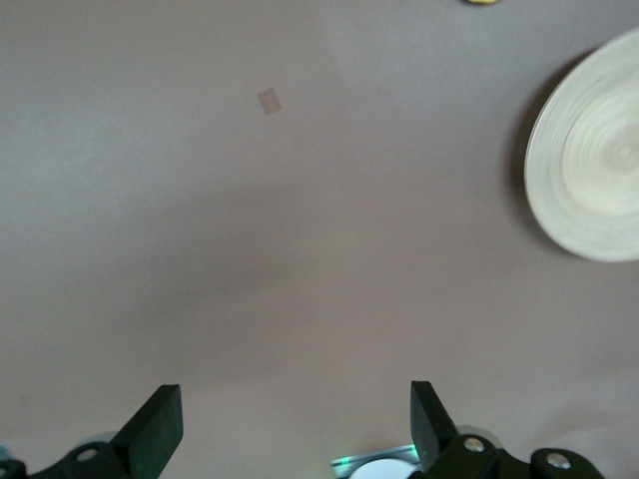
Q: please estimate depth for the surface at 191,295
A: 0.61 m
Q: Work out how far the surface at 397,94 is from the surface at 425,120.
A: 0.05 m
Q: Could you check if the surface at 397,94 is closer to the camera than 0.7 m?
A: Yes
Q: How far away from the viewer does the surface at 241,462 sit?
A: 0.73 m
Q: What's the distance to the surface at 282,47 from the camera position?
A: 0.50 m
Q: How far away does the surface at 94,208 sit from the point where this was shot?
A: 0.57 m
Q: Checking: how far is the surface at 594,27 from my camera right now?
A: 0.49 m
